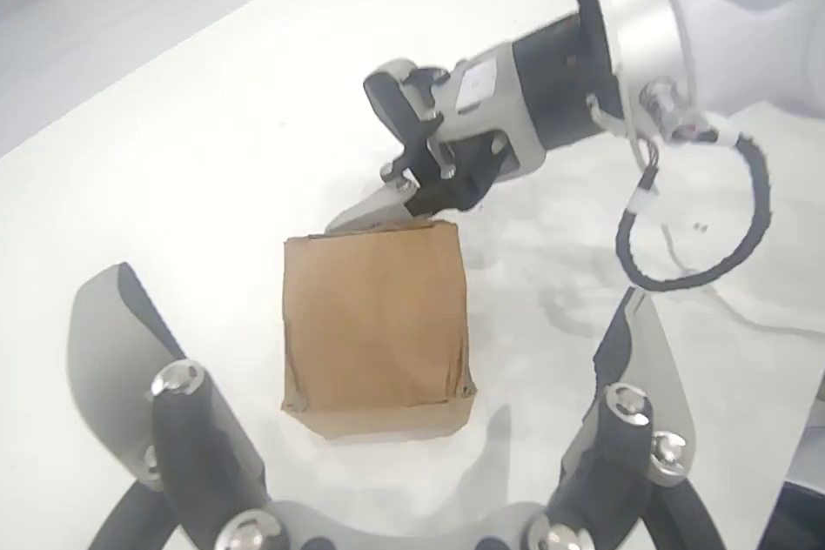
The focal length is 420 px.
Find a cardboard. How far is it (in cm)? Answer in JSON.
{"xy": [372, 307], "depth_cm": 17.4}
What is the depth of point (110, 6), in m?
1.764
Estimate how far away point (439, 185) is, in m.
0.191
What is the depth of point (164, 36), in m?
1.614
